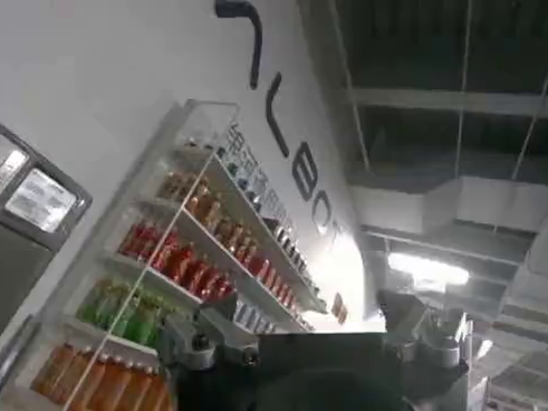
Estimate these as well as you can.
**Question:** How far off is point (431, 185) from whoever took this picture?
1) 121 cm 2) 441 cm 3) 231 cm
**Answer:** 2

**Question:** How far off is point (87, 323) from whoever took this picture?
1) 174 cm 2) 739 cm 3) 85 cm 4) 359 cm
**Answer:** 1

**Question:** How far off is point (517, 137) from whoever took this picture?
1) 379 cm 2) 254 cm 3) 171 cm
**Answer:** 1

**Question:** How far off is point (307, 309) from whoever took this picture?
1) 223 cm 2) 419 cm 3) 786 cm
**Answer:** 2

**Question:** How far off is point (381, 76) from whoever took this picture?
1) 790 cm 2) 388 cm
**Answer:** 2

